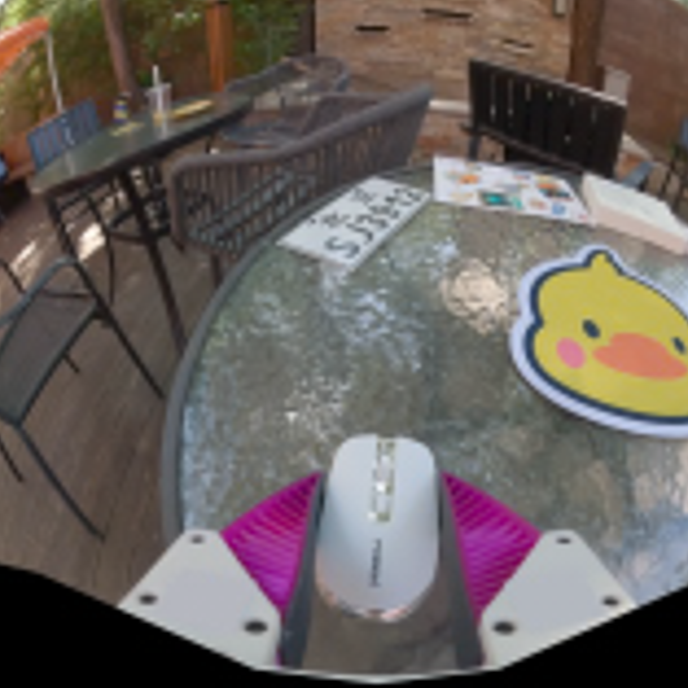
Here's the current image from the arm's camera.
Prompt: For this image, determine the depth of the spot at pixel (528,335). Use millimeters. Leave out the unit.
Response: 264

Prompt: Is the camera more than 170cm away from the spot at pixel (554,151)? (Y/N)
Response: N.

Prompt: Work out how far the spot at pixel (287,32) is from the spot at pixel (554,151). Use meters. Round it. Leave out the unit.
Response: 3.11

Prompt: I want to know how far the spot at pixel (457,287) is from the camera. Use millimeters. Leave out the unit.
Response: 304

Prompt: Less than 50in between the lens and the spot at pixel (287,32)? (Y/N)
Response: N.

